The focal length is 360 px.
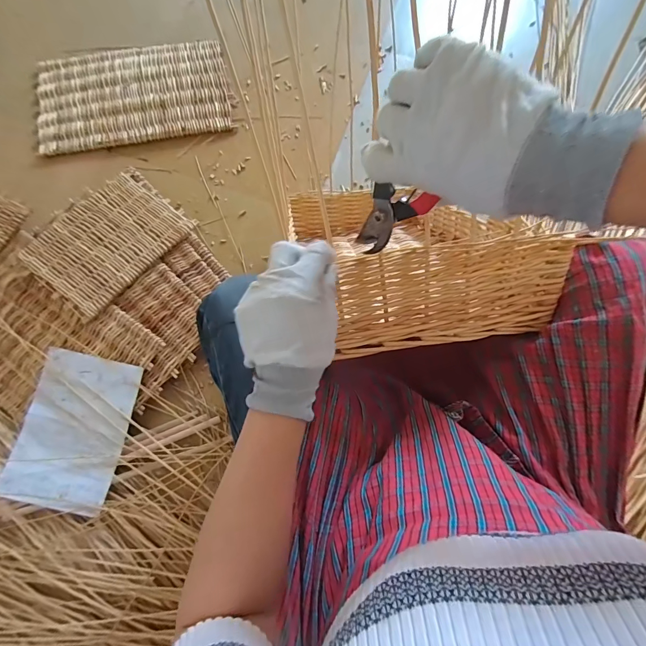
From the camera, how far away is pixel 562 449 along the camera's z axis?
426 mm

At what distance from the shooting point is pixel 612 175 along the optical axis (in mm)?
191

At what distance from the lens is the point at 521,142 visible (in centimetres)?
20.9

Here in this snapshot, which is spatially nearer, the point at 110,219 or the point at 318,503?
the point at 318,503

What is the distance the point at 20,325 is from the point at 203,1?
42.09 inches

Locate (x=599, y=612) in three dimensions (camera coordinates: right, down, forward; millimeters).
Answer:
(145, 151, 186)

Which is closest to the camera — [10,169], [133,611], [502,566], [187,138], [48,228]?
[502,566]

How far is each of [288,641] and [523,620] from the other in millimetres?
276

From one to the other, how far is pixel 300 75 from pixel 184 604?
1.194 metres

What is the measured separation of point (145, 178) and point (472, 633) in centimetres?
108.5

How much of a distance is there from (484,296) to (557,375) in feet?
0.423

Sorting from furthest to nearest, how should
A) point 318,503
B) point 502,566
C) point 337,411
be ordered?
point 337,411
point 318,503
point 502,566

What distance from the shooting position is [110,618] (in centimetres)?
65.4

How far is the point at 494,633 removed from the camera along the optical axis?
0.185 m

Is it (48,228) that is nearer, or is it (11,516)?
(11,516)

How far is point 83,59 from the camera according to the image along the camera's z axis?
101.0 cm

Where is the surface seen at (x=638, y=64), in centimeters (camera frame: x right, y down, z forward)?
(91.3, -74.8, 103.1)

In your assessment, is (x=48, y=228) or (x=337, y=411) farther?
(x=48, y=228)

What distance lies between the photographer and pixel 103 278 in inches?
32.00

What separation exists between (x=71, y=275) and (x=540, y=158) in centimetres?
91.8

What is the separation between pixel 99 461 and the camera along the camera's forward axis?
0.749 m

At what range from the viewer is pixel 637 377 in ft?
1.337

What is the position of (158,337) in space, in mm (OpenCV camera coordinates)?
(-371, 33, 804)
